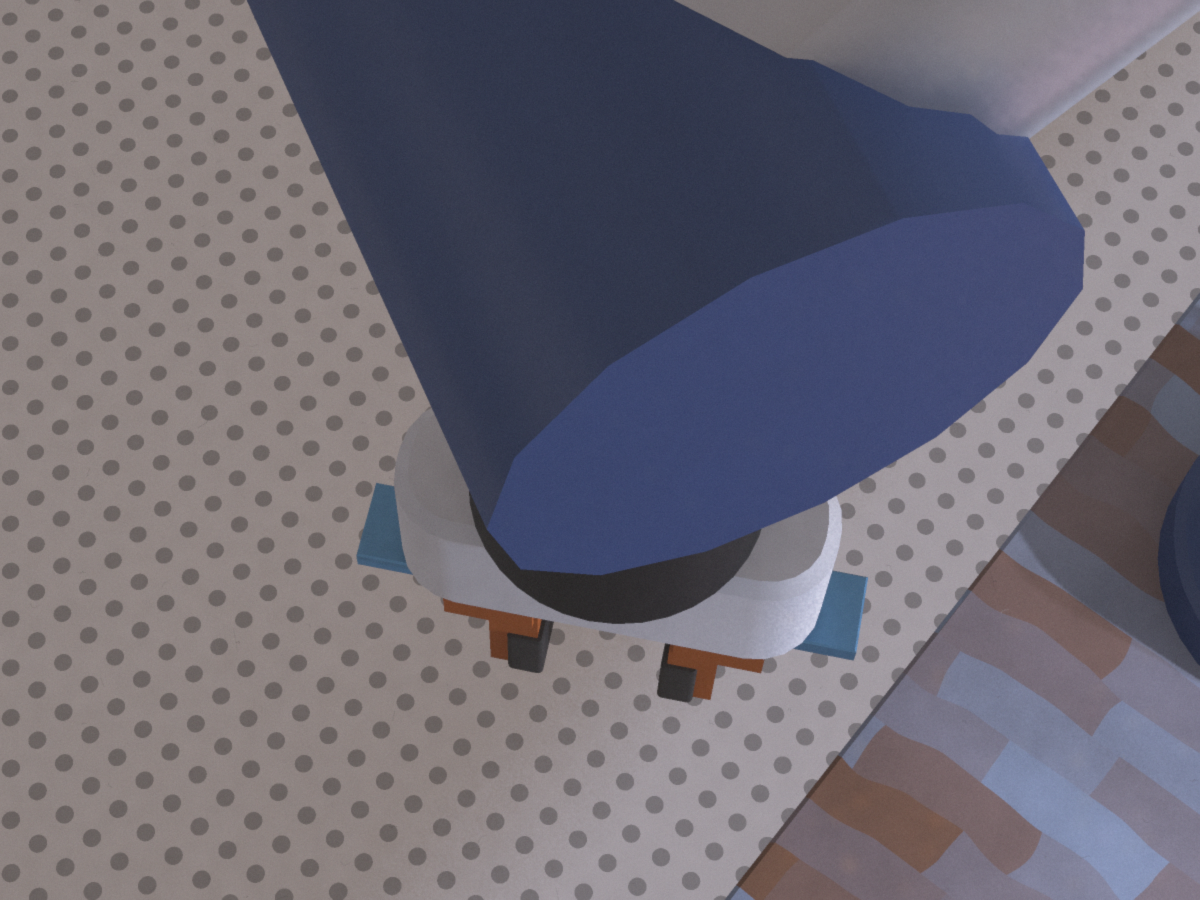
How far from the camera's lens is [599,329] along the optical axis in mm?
304

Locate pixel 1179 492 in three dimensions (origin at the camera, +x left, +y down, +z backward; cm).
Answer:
(-23.6, 1.7, -89.4)

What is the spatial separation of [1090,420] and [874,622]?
274mm

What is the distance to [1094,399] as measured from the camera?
6.362ft

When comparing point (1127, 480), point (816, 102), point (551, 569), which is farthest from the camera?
point (1127, 480)

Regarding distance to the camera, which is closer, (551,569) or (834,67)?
(834,67)

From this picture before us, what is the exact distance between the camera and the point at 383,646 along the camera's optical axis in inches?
72.61

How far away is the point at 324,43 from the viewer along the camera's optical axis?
0.345 m

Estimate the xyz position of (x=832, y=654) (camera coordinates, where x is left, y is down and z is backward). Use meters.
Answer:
(-0.056, 0.049, -0.526)

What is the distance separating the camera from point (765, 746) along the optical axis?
181.1cm

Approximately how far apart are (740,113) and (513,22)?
3.8 centimetres

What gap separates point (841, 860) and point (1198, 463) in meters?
0.218

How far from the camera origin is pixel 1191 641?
88.5cm

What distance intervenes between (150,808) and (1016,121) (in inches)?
61.49

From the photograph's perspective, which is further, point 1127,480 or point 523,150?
point 1127,480

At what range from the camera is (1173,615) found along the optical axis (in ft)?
2.930

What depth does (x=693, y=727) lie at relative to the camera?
181.7 cm

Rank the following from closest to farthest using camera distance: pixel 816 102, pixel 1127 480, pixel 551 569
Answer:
pixel 816 102
pixel 551 569
pixel 1127 480

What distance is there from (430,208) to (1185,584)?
2.003ft

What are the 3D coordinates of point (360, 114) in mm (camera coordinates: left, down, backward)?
(37, -52, -339)

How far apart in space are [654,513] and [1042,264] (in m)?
0.075

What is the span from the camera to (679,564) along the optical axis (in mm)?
451
